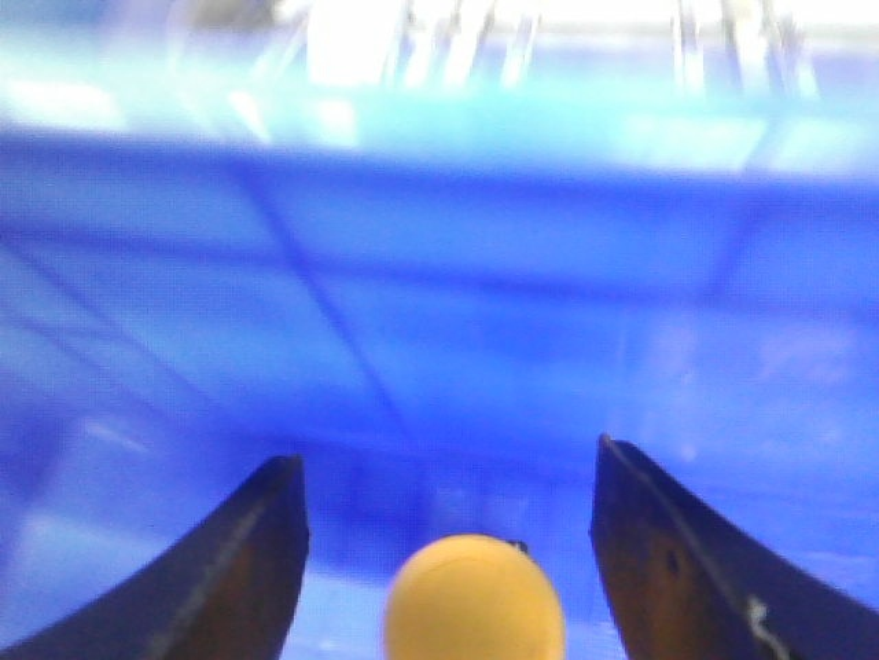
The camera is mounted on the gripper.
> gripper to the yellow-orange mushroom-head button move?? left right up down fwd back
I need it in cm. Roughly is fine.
1 to the right, 3 down, 1 forward
